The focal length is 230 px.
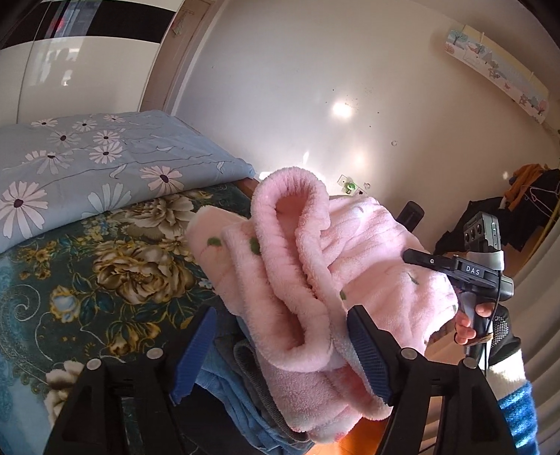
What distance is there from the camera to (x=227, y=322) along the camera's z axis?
0.200 meters

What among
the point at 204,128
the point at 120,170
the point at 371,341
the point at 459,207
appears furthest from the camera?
the point at 204,128

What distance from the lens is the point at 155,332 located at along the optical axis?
333 mm

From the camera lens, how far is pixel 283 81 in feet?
6.463

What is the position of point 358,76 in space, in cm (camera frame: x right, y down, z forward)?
(67.0, -131.6, 157.3)

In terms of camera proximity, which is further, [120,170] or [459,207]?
[459,207]

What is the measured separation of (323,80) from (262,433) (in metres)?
2.265

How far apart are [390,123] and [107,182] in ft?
6.078

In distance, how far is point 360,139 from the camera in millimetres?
1717

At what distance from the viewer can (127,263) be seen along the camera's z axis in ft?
1.356

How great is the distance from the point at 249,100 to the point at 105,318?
249.0 cm

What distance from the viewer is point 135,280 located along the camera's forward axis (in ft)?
1.293

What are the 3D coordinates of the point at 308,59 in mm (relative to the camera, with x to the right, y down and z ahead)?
(271, -1640, 1766)

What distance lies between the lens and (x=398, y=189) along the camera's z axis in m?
1.629

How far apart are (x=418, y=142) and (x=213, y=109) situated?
233.8 centimetres

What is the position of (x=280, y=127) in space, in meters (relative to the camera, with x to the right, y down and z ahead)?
(0.001, -0.988, 2.111)

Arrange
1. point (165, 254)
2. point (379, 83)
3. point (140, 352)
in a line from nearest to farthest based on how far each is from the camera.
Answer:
point (140, 352)
point (165, 254)
point (379, 83)

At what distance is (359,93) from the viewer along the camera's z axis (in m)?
1.617

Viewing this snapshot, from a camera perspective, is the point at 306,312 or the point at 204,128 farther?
the point at 204,128

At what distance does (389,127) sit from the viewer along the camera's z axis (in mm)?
1558

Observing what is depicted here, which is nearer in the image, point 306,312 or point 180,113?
point 306,312

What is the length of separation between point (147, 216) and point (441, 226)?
6.122 feet

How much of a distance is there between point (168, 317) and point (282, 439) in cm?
31.1
